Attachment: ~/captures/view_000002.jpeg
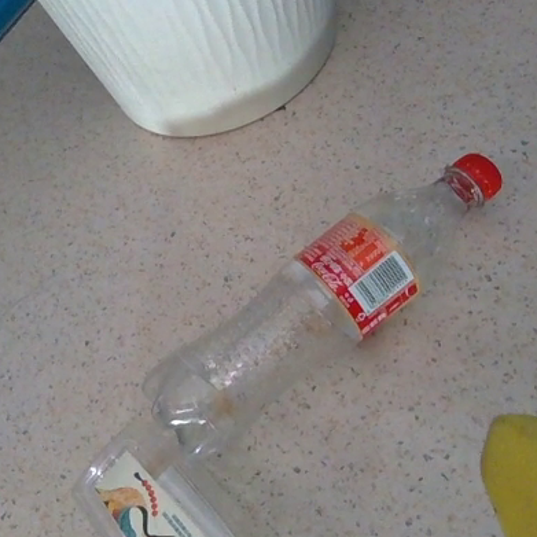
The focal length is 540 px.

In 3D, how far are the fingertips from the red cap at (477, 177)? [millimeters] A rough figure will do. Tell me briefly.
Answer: Looks like 283 mm.
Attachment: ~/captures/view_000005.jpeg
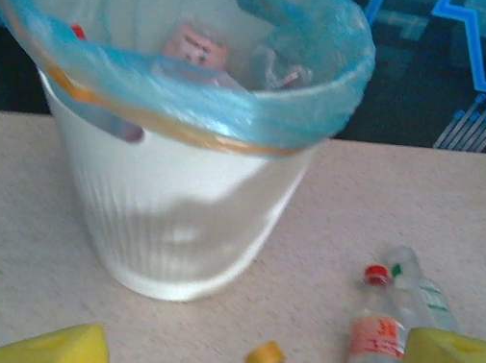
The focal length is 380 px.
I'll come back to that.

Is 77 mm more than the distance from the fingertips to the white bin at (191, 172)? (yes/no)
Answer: No
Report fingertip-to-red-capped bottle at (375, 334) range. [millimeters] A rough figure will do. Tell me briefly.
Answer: I'd put it at 353 mm.
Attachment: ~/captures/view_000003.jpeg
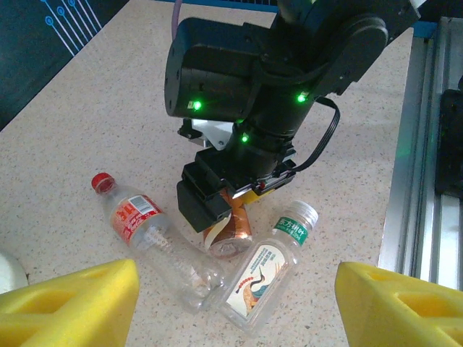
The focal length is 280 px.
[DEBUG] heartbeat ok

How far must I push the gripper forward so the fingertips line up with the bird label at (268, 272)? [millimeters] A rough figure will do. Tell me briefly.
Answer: Estimated 153 mm.
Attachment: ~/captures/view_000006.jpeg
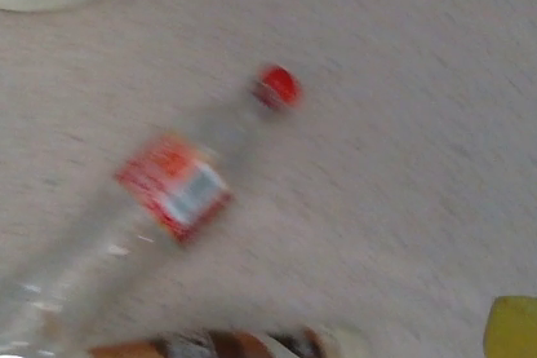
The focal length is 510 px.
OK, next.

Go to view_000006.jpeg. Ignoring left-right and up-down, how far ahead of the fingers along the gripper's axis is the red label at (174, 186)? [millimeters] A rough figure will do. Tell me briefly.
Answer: 170 mm forward.
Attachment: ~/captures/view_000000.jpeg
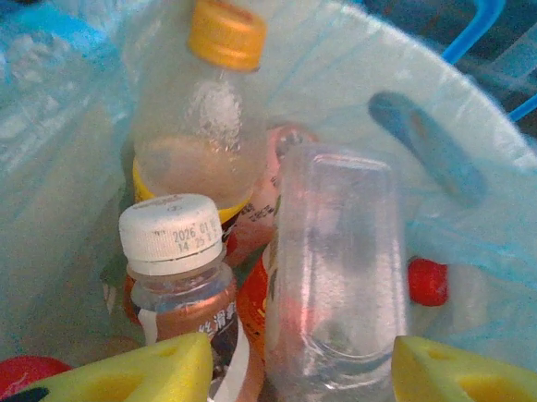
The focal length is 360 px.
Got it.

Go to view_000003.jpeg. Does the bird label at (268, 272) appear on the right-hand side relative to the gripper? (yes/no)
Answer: Yes
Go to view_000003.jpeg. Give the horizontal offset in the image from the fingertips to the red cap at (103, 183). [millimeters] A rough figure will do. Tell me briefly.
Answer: For the red cap at (103, 183): 194 mm left.
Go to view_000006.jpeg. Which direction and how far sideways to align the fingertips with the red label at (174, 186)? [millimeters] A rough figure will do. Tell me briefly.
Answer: Roughly 31 mm left.
